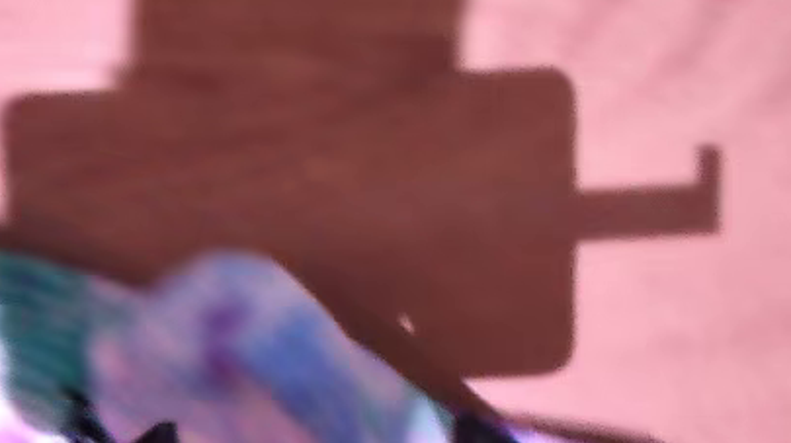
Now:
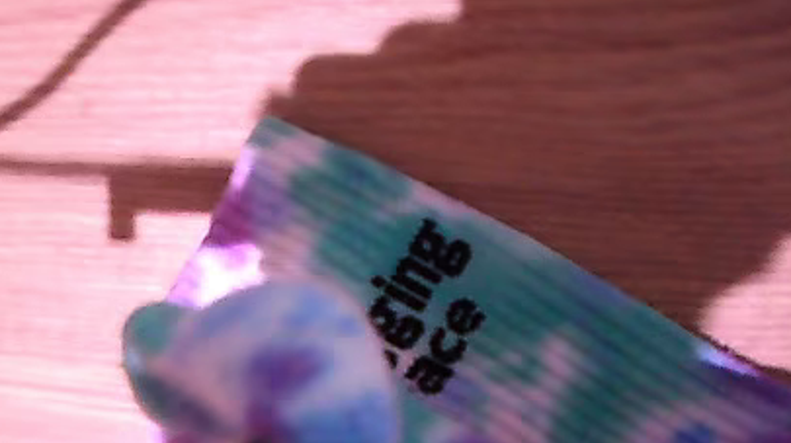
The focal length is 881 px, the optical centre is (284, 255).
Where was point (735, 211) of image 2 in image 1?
[379, 281]
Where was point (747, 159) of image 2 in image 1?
[378, 230]
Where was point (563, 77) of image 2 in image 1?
[192, 183]
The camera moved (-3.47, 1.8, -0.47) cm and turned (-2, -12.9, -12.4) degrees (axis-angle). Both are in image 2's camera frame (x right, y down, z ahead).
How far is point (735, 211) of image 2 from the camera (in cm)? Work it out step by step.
Match in image 1: (379, 281)
Lens distortion: small
With the camera's turn undone = (379, 281) rotated by (2, 12.9, 12.4) degrees = (582, 294)
Shift in x = 582 − 735 = -153 px
Pixels from centre = 582 − 284 = 298 px
Depth = (focal length × move right − pixels from centre × move ahead) / shift = (881 × (-3.47) − 298 × (-0.47)) / (-153) = (-3057.07 − (-140.06)) / (-153) = -2917.01 / (-153) = 19.1 cm
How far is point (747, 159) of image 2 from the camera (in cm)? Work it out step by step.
Match in image 1: (378, 230)
Lens distortion: small
With the camera's turn undone = (378, 230) rotated by (2, 12.9, 12.4) degrees = (593, 241)
Shift in x = 593 − 747 = -154 px
Pixels from centre = 593 − 284 = 309 px
Depth = (focal length × move right − pixels from centre × move ahead) / shift = (881 × (-3.47) − 309 × (-0.47)) / (-154) = (-3057.07 − (-145.23)) / (-154) = -2911.84 / (-154) = 18.9 cm
